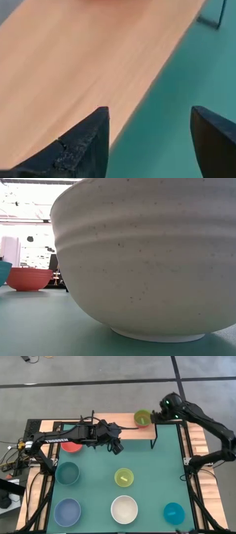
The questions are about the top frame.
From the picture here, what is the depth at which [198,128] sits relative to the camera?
0.095 meters

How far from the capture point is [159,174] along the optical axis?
1.179ft

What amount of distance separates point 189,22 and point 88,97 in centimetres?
12.9

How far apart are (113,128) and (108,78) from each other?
5.0cm

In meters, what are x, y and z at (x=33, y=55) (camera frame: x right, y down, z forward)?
(-0.092, -0.037, 0.285)

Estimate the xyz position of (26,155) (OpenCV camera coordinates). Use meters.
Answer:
(-0.084, 0.061, 0.245)

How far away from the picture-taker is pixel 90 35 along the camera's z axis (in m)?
0.282

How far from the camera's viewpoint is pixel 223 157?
0.253 feet

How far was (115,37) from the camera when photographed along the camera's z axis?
0.275m

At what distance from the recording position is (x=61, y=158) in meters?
0.065

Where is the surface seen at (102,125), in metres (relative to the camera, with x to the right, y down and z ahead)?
(-0.005, 0.012, 0.087)

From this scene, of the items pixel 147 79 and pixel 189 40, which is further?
pixel 189 40

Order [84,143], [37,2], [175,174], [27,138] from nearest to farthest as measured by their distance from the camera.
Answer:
[84,143]
[27,138]
[37,2]
[175,174]

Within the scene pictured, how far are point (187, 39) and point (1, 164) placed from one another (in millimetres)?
324

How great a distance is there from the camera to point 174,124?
0.379 meters

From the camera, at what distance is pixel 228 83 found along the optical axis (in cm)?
38.3

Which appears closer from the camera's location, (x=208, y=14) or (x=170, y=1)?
(x=170, y=1)

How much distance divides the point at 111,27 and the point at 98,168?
21.7cm

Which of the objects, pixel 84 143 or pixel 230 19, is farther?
pixel 230 19

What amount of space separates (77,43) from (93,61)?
0.100ft

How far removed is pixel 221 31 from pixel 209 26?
2.2cm

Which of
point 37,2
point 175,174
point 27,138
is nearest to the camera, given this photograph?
point 27,138

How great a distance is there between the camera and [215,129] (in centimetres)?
8.2
